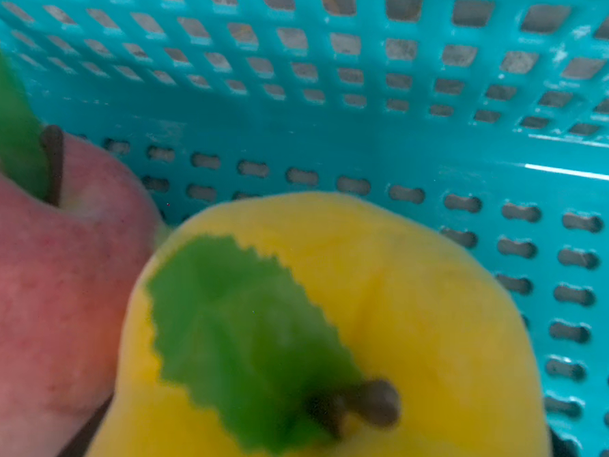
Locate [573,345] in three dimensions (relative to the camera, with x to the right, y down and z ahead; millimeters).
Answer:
(69, 27, 120)

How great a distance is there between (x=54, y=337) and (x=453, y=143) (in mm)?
97

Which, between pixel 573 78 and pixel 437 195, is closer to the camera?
pixel 573 78

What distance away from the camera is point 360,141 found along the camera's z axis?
0.408 ft

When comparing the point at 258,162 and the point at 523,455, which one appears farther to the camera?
the point at 258,162

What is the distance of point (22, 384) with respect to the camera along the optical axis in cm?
8.5

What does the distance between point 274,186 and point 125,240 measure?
4.4 cm

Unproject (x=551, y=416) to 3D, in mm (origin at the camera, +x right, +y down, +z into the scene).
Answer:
(63, 44, 123)

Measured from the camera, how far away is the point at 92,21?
96mm

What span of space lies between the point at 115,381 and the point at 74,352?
0.011 metres

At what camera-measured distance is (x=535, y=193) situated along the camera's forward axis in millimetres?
117

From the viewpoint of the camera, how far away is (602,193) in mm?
114

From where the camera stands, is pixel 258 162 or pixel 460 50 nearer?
pixel 460 50

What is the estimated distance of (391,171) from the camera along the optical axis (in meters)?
0.124

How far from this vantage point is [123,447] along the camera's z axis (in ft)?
0.224

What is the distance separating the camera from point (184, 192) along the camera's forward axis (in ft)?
0.452

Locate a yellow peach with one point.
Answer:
[313, 333]
